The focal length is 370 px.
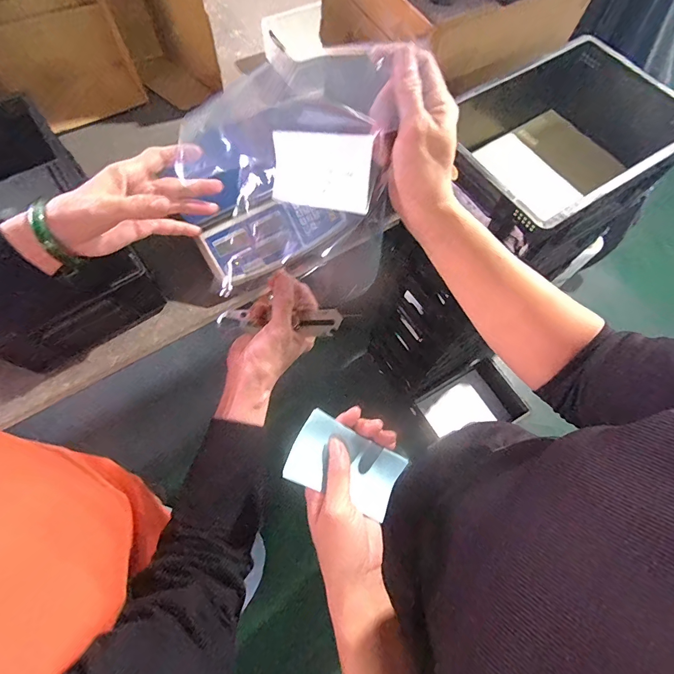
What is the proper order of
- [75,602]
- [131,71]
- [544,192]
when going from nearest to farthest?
[75,602], [544,192], [131,71]

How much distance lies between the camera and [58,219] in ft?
0.971

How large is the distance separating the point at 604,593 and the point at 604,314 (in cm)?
164.4

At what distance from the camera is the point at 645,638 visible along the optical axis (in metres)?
0.259

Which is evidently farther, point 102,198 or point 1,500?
point 102,198

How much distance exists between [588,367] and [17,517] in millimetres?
442

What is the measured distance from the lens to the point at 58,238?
1.011 feet

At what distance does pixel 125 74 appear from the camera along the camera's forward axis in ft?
2.864

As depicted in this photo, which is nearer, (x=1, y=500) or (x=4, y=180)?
(x=1, y=500)

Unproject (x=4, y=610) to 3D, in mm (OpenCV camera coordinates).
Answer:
(-183, 151, 206)

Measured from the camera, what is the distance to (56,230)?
0.994 feet

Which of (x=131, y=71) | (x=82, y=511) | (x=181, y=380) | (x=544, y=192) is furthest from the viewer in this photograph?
(x=181, y=380)

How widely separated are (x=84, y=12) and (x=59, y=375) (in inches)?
30.12

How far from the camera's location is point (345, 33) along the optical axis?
0.690 m

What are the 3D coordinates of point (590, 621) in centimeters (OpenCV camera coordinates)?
(18.8, 21.0, 27.5)

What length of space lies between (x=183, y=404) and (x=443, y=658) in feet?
4.020

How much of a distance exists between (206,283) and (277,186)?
1.266ft

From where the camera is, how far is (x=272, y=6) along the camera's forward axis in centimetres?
115.7

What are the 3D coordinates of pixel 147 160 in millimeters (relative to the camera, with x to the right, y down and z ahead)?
(-170, -157, 333)

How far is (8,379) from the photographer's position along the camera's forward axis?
623 millimetres

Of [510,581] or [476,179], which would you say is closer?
[510,581]

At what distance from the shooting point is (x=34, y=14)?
772 mm

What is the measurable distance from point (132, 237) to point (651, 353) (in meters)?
0.450
